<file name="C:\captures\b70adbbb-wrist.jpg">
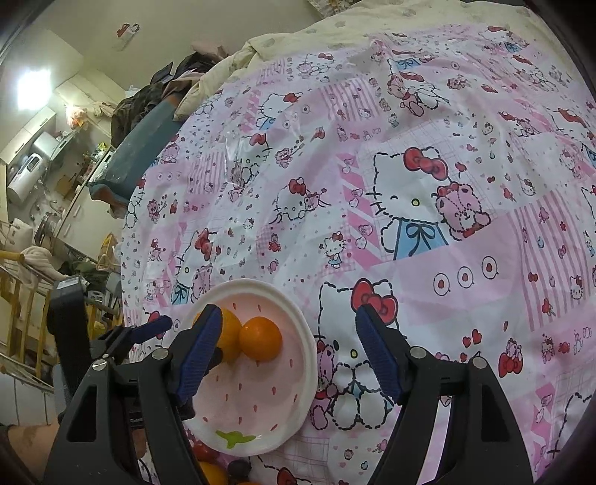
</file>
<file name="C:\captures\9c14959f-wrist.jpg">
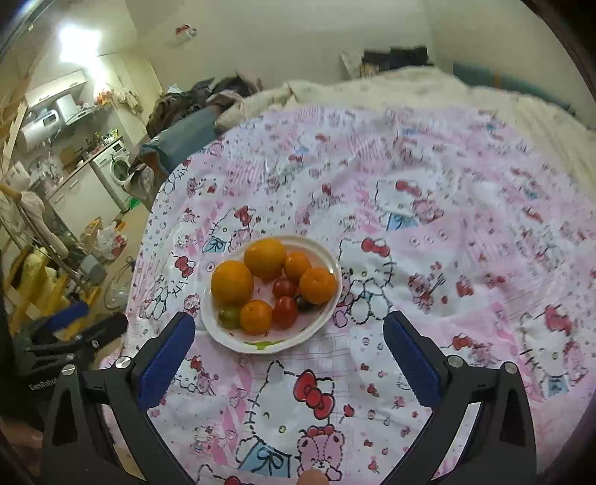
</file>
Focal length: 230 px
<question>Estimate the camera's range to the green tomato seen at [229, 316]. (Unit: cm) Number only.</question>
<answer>28.3</answer>
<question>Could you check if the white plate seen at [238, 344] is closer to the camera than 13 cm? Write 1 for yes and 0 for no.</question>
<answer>0</answer>
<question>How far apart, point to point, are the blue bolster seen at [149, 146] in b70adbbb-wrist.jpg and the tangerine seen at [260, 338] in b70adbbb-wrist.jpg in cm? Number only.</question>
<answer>59.4</answer>
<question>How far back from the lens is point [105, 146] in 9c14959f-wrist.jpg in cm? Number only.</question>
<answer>190.3</answer>
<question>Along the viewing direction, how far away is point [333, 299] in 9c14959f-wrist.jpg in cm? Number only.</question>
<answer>26.7</answer>
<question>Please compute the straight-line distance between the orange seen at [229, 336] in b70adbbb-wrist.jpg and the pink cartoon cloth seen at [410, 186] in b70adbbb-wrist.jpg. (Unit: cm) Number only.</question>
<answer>23.9</answer>
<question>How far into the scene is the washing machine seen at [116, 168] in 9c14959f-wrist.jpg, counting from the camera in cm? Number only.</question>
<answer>202.0</answer>
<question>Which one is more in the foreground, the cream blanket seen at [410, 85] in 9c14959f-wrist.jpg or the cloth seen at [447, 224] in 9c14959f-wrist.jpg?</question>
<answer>cloth</answer>
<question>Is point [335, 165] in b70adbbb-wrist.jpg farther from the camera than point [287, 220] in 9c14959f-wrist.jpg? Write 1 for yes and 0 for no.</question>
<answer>0</answer>
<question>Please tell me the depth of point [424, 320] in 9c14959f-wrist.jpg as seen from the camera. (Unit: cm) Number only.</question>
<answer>22.8</answer>
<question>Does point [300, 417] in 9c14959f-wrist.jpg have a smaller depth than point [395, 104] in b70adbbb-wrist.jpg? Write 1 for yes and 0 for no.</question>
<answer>1</answer>
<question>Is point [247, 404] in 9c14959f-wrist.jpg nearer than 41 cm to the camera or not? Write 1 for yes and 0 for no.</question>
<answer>1</answer>
